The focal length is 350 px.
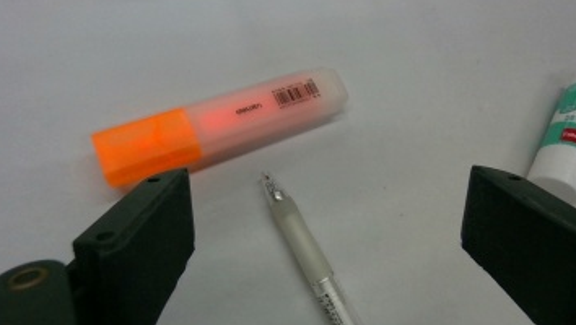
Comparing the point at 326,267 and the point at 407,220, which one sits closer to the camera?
the point at 326,267

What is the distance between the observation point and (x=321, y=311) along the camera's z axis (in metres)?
0.157

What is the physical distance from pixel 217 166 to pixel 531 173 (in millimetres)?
171

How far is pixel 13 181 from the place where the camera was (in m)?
0.152

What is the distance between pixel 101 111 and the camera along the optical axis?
17.0 cm

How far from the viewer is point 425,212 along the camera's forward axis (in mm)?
183

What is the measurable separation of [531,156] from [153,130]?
0.215 meters

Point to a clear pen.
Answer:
[319, 278]

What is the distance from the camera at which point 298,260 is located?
159 mm

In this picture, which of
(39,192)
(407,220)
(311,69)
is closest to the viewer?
(39,192)

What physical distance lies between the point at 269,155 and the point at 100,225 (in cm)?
11.2

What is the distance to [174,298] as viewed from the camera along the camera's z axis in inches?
5.84

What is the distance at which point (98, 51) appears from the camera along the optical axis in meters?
0.180

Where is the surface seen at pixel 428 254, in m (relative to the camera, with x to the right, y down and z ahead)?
(0.071, 0.046, 0.176)

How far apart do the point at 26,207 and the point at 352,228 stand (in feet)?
0.468

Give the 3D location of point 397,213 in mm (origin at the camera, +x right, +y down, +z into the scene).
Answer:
(57, 26, 180)

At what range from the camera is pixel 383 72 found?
21.0 cm

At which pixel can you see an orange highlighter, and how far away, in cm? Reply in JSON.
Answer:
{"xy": [215, 125], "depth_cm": 16.2}
